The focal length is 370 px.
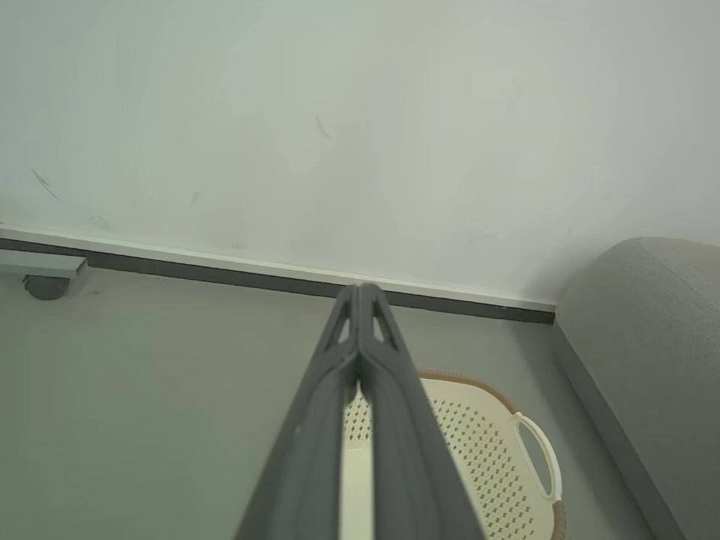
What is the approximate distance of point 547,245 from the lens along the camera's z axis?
2.518 ft

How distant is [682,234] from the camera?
0.779m

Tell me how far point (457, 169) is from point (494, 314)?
1.232 feet

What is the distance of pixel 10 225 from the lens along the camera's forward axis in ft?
2.019

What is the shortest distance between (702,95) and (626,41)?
19.2cm

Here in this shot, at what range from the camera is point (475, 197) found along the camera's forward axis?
693 mm

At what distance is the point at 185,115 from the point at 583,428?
86.5 centimetres

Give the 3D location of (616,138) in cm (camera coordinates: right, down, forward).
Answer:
(45.4, -23.3, 65.0)

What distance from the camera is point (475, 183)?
675 mm

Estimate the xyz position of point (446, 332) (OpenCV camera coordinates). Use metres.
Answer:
(0.188, 0.137, 0.793)

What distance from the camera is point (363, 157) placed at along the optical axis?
2.067 feet

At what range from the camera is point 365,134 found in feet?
1.999

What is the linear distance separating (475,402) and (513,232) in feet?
1.234

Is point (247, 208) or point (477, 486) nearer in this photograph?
point (477, 486)

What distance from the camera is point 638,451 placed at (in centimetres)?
51.8

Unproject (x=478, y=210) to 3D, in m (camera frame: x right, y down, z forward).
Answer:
(0.226, -0.113, 0.708)

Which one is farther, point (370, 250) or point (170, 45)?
point (370, 250)

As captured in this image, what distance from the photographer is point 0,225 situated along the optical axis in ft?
1.989

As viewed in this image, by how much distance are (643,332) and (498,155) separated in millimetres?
366

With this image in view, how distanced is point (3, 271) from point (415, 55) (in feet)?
2.374

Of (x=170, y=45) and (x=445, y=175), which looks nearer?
(x=170, y=45)
